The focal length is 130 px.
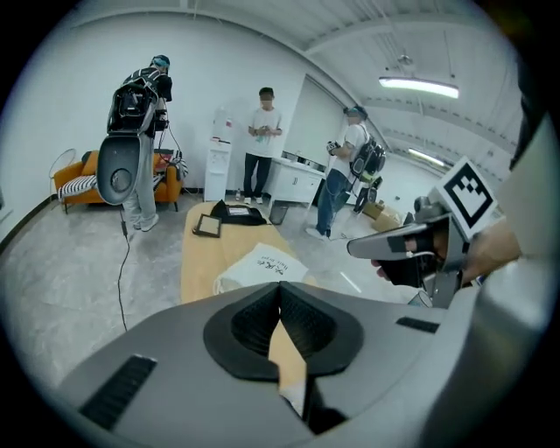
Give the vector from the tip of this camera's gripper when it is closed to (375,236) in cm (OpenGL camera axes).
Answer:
(11.8, 3.3, -3.7)

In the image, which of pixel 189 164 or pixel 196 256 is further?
pixel 189 164

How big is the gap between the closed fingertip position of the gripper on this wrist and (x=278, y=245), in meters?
0.545

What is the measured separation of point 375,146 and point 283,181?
129.0 cm

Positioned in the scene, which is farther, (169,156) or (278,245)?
(169,156)

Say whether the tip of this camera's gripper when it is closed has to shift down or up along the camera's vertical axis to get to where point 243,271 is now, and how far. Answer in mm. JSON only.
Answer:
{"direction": "down", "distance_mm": 103}

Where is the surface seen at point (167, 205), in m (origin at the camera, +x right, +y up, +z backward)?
(-1.328, 0.189, -1.313)

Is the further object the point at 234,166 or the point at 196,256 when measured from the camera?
the point at 234,166

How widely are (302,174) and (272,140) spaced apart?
712 mm

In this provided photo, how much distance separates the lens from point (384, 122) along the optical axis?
2525 mm

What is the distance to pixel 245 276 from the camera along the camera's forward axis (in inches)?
14.56

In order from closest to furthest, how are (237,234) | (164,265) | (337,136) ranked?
(237,234) → (164,265) → (337,136)

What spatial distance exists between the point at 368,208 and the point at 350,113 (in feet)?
11.948

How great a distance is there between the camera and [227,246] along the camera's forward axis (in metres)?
0.543

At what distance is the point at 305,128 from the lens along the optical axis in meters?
2.198

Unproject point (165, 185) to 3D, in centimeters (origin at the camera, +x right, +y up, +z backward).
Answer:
(-112.7, 36.0, -106.8)

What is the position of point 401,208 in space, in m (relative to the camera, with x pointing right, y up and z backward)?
(4.365, 0.431, -3.671)

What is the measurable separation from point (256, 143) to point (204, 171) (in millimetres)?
841

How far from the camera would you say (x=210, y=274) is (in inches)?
15.87

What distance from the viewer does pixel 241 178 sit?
2.045 meters

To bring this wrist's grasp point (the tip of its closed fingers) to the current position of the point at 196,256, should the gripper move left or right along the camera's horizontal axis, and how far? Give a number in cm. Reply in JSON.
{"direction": "left", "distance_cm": 31.4}

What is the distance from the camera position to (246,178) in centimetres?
194.5

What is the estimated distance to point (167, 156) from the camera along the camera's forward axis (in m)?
1.257

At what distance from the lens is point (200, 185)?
69.25 inches

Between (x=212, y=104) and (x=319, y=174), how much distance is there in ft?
6.490

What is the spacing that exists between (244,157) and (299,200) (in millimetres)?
1193

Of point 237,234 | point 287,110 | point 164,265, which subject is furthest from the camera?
point 287,110
